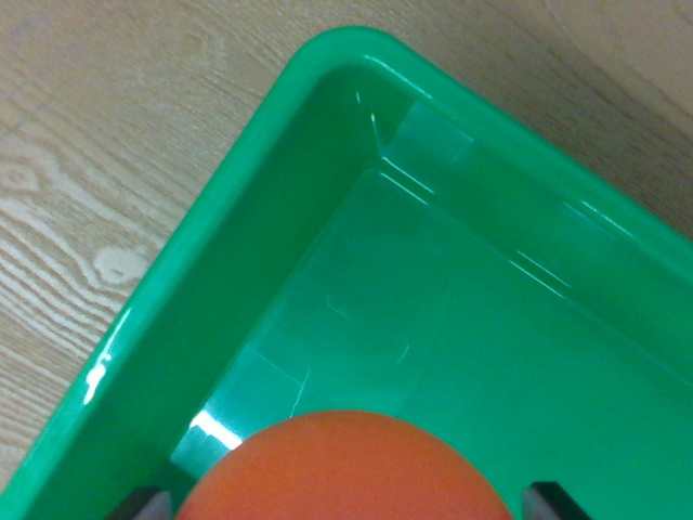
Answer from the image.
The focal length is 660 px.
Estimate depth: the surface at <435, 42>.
~13.4 inches
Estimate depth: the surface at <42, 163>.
~14.2 inches
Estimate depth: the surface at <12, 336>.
~14.6 inches
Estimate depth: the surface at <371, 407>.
~14.3 inches
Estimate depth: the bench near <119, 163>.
~14.1 inches
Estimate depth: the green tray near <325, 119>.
~9.6 inches
